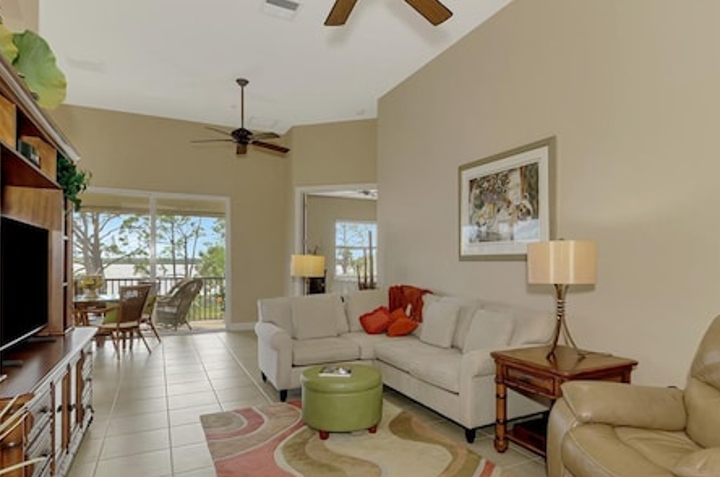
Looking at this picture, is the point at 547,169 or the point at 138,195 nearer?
the point at 547,169

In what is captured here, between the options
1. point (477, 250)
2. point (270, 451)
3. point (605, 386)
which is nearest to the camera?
point (605, 386)

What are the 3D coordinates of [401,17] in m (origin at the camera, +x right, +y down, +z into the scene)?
(0.39, -2.00, 4.21)

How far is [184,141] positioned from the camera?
771 cm

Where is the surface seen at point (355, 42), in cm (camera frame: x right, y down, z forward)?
(-3, -198, 472)

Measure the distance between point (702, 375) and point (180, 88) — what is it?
6.35 m

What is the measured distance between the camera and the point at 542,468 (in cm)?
258

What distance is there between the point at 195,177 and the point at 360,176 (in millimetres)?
2870

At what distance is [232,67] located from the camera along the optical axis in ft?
17.9

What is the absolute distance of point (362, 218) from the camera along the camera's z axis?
10649 millimetres

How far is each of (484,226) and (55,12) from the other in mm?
4382

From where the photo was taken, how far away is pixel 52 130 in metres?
2.66

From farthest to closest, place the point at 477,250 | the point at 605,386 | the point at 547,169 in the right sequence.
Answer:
the point at 477,250, the point at 547,169, the point at 605,386

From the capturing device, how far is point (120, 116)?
24.0ft

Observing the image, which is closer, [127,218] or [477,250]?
[477,250]

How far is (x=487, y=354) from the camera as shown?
3.02m

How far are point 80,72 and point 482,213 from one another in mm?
5112

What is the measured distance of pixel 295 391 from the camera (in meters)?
4.23

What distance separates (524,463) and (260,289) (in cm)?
613

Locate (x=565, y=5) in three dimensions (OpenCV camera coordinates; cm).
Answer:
(153, -172, 337)

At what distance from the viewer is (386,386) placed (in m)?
4.23

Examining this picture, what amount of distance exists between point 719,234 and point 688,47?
3.56 feet

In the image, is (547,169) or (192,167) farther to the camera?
(192,167)
